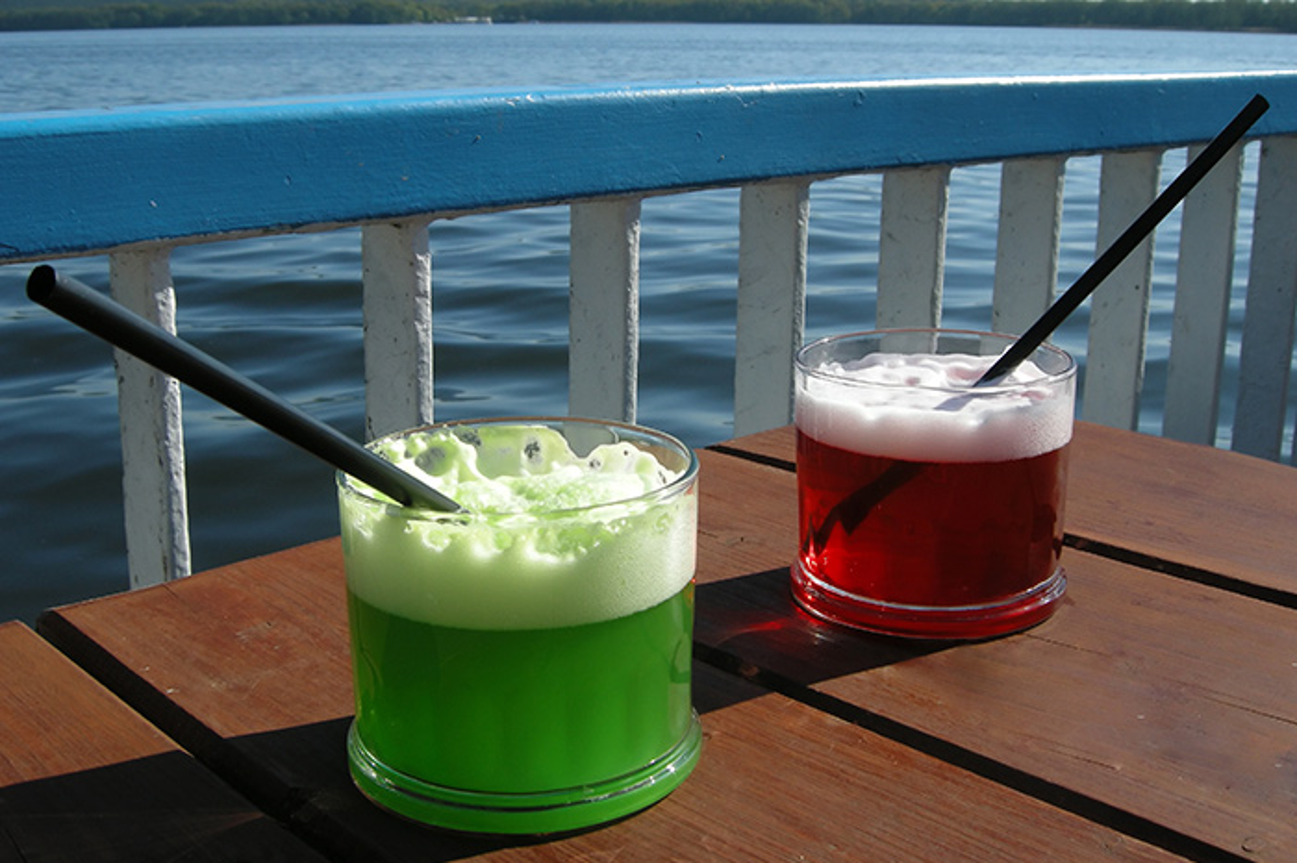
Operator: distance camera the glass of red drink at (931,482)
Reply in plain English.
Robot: Somewhere near 66.2 centimeters.
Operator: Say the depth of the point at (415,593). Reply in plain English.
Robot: The point at (415,593) sits about 54.5 centimeters away.
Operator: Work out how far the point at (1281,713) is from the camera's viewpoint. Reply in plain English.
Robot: 62.7 centimeters from the camera.
